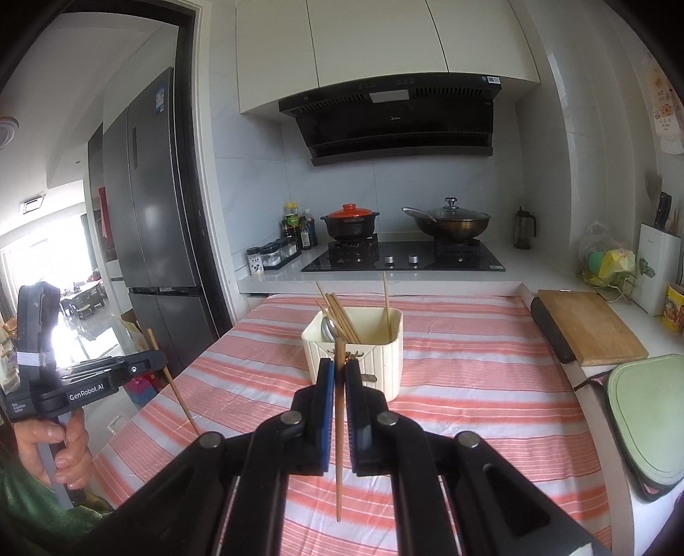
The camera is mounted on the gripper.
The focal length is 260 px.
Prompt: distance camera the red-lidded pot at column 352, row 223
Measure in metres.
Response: Around 1.023 metres.

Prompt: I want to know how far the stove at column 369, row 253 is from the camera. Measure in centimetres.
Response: 105.8 centimetres.

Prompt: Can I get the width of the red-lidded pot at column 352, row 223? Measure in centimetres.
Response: Maybe 20.2 centimetres.

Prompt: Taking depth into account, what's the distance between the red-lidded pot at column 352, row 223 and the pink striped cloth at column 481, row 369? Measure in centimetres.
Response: My estimate is 75.4 centimetres.

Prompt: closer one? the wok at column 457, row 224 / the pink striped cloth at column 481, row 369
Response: The pink striped cloth, I think.

